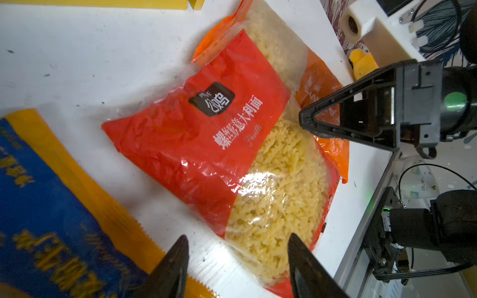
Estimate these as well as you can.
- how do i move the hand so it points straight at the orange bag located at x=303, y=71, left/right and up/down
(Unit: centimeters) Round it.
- Roughly 10 cm to the right and 7 cm up.
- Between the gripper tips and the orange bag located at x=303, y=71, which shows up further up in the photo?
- The orange bag located at x=303, y=71 is further up in the photo.
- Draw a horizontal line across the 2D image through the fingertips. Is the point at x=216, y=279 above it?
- No.
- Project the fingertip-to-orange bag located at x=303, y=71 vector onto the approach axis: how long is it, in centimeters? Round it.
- 20 cm ahead.
